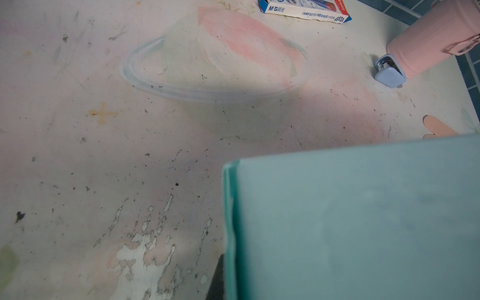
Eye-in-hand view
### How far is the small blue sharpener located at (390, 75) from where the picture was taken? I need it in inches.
13 inches

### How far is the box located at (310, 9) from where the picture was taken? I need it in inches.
12 inches

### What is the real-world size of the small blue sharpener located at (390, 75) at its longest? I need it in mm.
63 millimeters

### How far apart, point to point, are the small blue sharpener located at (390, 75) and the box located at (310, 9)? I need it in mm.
190 millimeters

